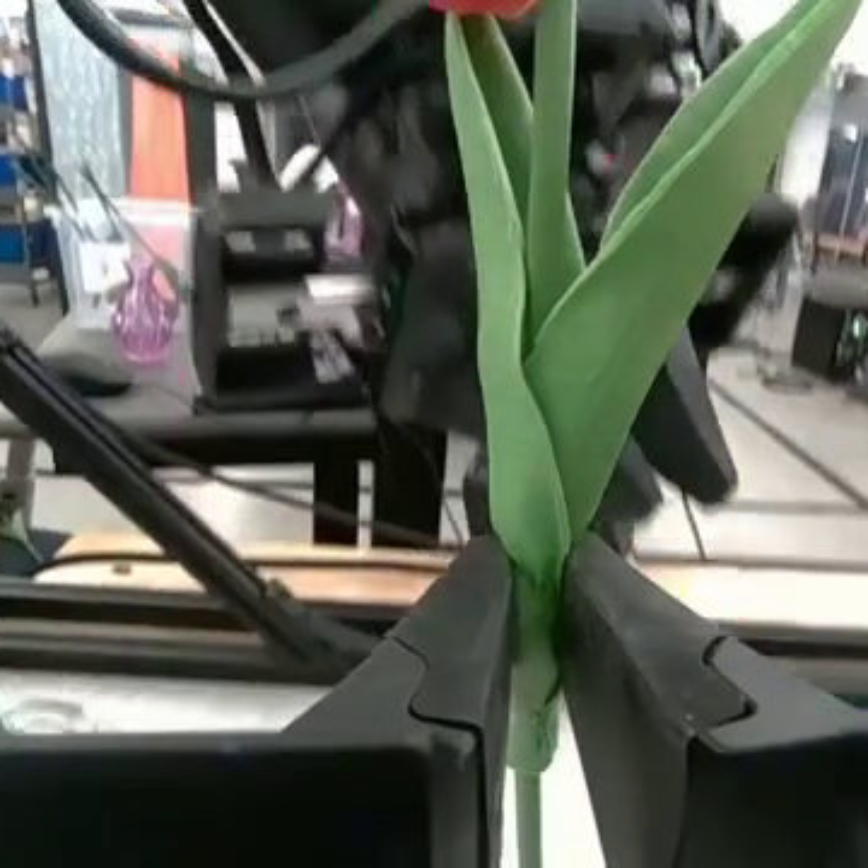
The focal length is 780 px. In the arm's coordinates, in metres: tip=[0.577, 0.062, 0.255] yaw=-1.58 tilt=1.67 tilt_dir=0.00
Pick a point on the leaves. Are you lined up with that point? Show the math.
Leaves: pixel (606, 317)
Spot straight below the gripper: (536, 571)
Gap right in the image ≈ 0.008 m
Gap up in the image ≈ 0.011 m
Image right, in the arm's axes = (cos(yaw), sin(yaw)) = (cos(-1.58), sin(-1.58)) = (-0.009, -1.000)
Image up, in the arm's axes = (-sin(yaw), cos(yaw)) = (1.000, -0.009)
Move = gap right × image right + gap up × image up = 0.008 × (-0.009, -1.000) + 0.011 × (1.000, -0.009) = (0.011, -0.008) m
New position = tip + move = (0.577, 0.062) + (0.011, -0.008) = (0.588, 0.054) m
Distance to move = √(0.011² + (-0.008)²) = 0.014 m
Lined up (within 0.02 m)? 0.014 < 0.02, so yes
